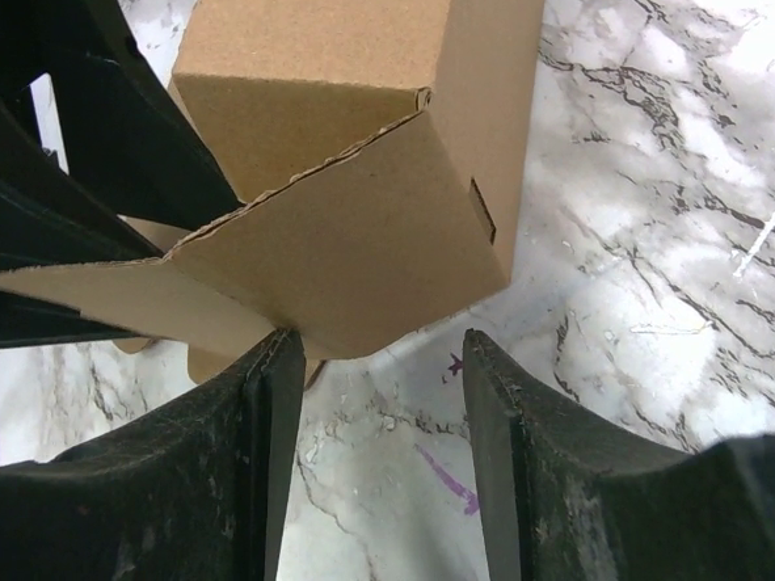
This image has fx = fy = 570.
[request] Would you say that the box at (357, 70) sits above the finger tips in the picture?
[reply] yes
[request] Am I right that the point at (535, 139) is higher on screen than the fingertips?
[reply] yes
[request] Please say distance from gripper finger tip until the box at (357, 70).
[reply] roughly 2.9 inches
